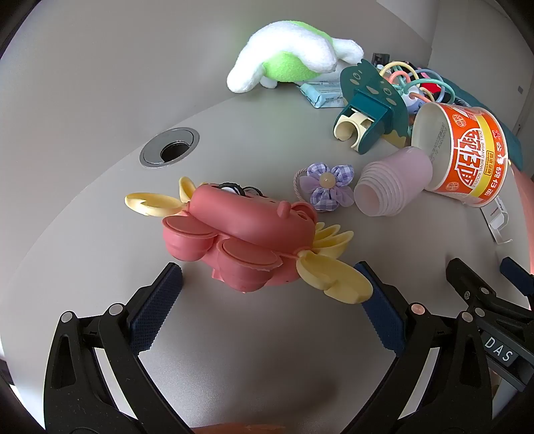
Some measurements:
> Before I do anything, I need to know how wide the purple fabric flower is.
[A] 0.115 meters
[B] 0.216 meters
[C] 0.032 meters
[D] 0.061 meters
C
> Can you tell how far the teal plastic toy located at (375, 112) is from the camera?
[A] 0.140 meters
[B] 0.196 meters
A
